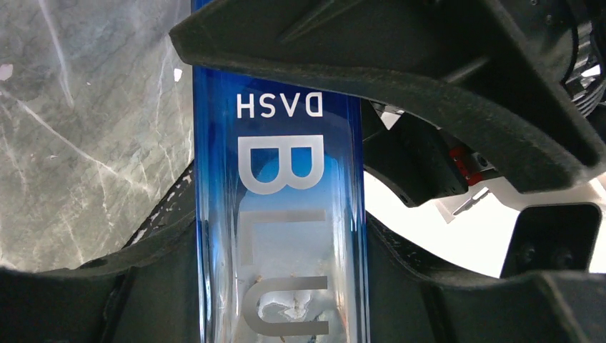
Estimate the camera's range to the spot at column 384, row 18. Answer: 9 cm.
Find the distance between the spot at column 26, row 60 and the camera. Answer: 15 cm.
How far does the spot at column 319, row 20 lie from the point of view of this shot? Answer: 9 cm.
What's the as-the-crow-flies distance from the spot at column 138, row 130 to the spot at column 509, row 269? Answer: 23 cm.
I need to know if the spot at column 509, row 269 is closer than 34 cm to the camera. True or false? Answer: True.
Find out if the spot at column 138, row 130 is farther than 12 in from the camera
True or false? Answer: False.
